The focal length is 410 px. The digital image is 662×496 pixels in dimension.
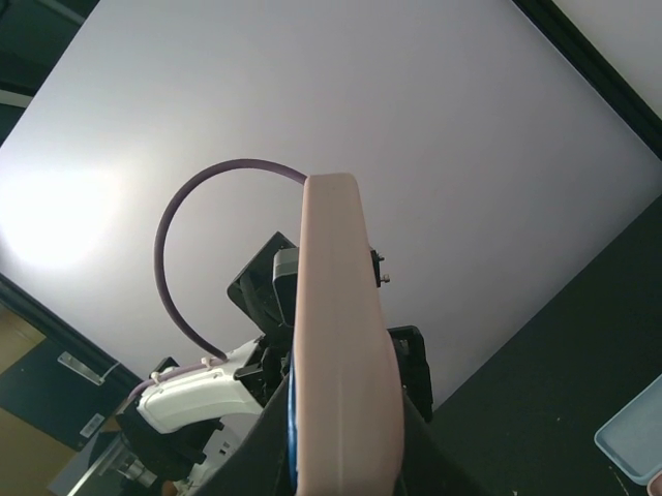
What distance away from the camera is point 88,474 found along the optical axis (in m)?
0.86

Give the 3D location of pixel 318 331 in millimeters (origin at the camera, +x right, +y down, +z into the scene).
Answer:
(-2, 14, 71)

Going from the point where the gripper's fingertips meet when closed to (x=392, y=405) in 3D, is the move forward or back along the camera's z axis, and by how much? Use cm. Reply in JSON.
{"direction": "back", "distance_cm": 3.3}

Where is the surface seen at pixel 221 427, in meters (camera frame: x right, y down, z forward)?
(-0.137, 0.233, 0.527)

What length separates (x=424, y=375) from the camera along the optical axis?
259 millimetres

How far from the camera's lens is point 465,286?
2.575 ft

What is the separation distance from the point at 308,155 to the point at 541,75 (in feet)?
1.41

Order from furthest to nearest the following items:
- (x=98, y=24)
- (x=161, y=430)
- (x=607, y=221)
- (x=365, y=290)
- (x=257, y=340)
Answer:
1. (x=607, y=221)
2. (x=98, y=24)
3. (x=161, y=430)
4. (x=257, y=340)
5. (x=365, y=290)

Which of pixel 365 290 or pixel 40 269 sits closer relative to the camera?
pixel 365 290

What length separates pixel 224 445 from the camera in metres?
0.52

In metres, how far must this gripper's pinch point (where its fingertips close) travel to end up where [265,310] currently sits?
0.24

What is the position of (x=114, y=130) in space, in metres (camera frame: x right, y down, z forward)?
(-0.375, -0.210, 0.709)

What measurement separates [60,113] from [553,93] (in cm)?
87.0

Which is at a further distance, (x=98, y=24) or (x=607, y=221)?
(x=607, y=221)

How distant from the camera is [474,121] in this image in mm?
717

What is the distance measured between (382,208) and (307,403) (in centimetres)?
70.4

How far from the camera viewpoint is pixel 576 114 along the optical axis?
0.71m

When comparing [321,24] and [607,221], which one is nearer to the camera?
[321,24]

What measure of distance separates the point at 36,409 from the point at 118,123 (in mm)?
596

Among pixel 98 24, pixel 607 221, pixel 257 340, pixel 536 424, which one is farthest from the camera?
pixel 607 221

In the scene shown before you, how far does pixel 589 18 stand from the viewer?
0.63 meters

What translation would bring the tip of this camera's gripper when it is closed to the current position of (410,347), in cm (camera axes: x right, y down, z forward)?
(5.0, 2.9, 16.1)

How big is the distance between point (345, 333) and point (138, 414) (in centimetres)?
48.9

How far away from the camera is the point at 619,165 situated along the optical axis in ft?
2.41

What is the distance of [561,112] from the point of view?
71.5 cm

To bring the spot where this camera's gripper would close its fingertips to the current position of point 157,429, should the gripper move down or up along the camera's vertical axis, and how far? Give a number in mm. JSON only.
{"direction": "down", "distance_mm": 179}

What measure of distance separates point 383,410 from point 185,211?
0.73 metres
